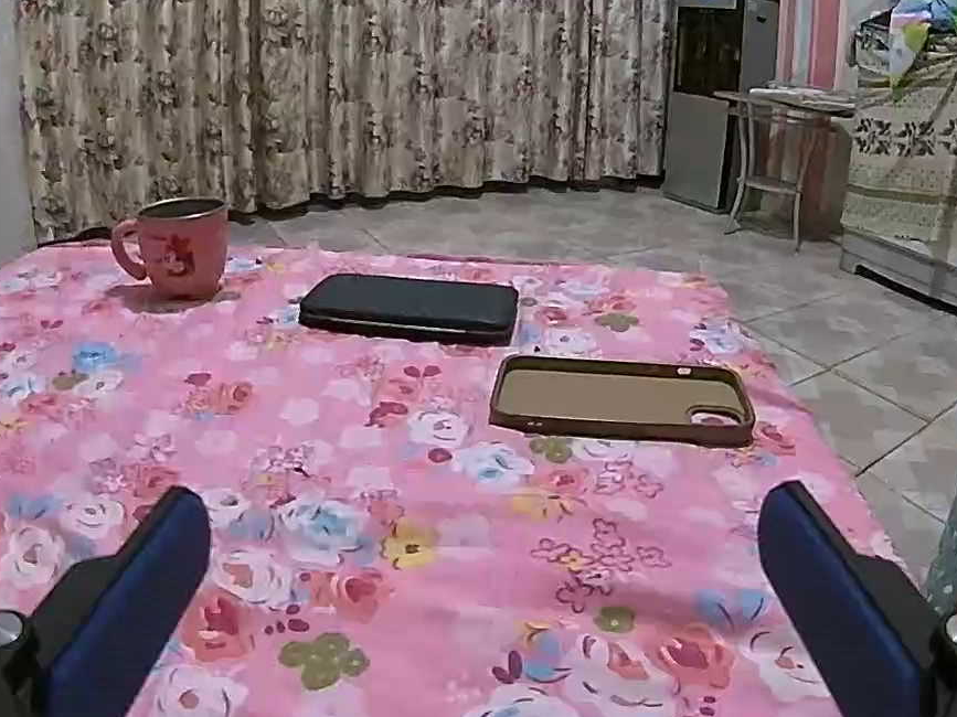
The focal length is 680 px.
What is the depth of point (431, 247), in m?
2.217
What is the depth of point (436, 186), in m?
2.922
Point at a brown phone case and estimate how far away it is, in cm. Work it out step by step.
Location: (542, 394)
Edges: (493, 390), (753, 408)
Size in pixels = √((753 - 493)² + (408 - 390)²) = 261 px
True size ≈ 15.5 cm
Distance = focal length · true size / size in pixels = 680 · 15.5 / 261 = 40.4 cm
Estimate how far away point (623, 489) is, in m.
0.305
